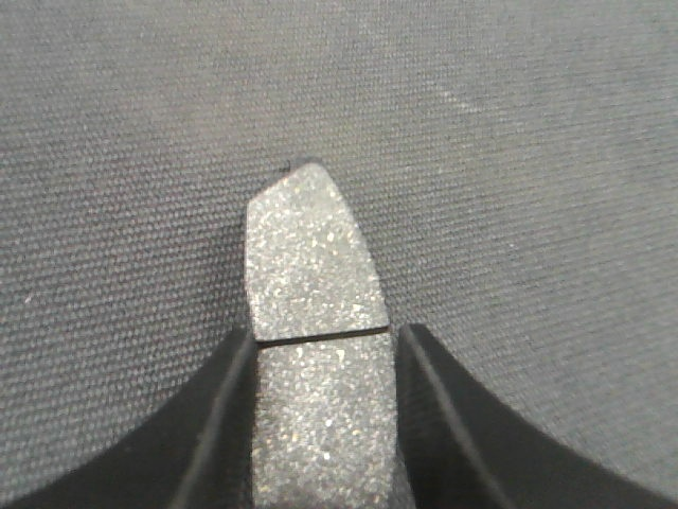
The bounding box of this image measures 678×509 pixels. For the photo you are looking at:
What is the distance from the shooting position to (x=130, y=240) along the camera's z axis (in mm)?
147

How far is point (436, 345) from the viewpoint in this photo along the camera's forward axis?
11.0cm

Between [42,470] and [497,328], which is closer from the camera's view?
[42,470]

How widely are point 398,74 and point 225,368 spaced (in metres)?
0.129

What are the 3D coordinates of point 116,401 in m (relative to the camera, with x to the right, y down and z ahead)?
(-0.053, 0.043, 0.133)

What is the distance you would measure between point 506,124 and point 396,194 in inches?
2.11

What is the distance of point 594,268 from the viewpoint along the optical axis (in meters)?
0.178

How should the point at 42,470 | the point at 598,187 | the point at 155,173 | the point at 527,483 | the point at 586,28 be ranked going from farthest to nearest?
the point at 586,28, the point at 598,187, the point at 155,173, the point at 42,470, the point at 527,483

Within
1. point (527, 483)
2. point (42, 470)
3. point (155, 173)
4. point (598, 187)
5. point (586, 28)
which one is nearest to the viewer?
point (527, 483)

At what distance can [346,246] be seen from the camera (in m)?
0.145

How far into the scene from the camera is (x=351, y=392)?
0.406ft

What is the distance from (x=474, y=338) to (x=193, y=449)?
0.109 metres

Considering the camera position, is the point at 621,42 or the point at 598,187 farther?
the point at 621,42

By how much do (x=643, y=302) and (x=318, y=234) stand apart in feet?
0.381

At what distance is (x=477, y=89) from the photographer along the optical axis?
192 millimetres

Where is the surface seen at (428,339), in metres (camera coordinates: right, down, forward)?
(0.022, 0.023, 0.111)

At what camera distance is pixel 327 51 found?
0.183 m

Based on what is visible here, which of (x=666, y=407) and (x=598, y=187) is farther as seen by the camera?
(x=598, y=187)

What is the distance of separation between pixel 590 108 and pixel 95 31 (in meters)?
0.177

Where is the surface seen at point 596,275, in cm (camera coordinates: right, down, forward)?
(9.1, 1.4, 17.7)

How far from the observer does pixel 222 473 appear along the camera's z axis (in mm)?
81

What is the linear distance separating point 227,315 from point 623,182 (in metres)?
0.149

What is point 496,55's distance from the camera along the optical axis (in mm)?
200
